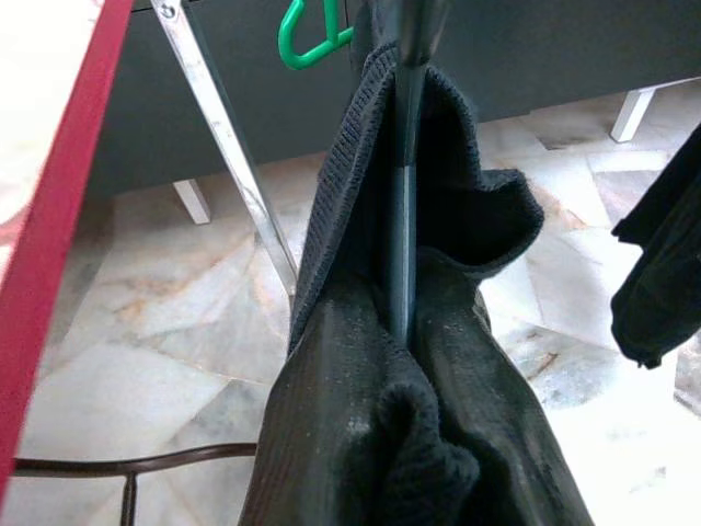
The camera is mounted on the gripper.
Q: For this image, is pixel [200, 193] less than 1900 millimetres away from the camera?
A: yes
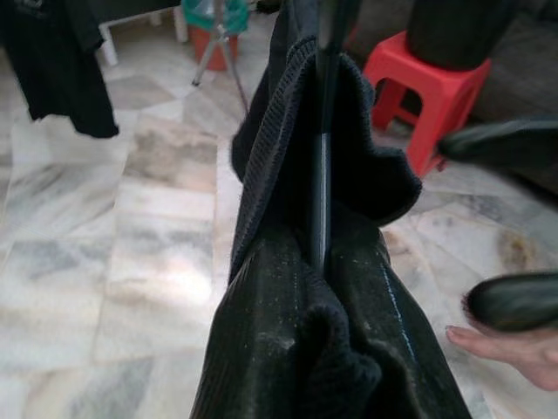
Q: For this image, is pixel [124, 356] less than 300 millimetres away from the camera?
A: no
